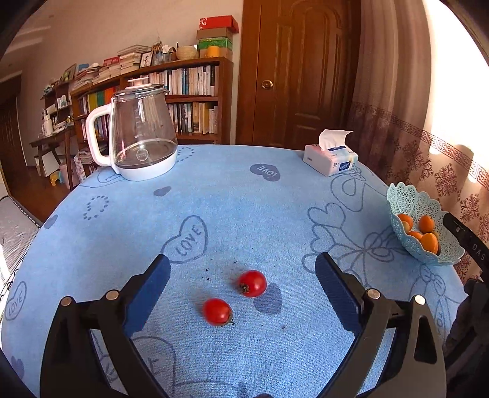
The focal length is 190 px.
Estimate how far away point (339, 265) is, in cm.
21.1
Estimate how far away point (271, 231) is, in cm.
25.9
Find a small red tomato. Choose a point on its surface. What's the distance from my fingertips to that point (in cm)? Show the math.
Where the fingertips would meet: at (242, 250), depth ≈ 13.1 cm
Small red tomato: at (252, 282), depth ≈ 17.0 cm
Ahead = object depth - fingertip depth = 17.0 - 13.1 = 3.9 cm
Right of the fingertips ≈ 0.9 cm
Down from the fingertips ≈ 4.3 cm
Distance = sqrt(ahead^2 + right^2 + down^2) = sqrt(3.9^2 + 0.9^2 + 4.3^2) = 5.9 cm
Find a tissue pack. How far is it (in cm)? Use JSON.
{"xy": [332, 160], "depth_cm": 38.4}
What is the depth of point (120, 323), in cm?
4.9
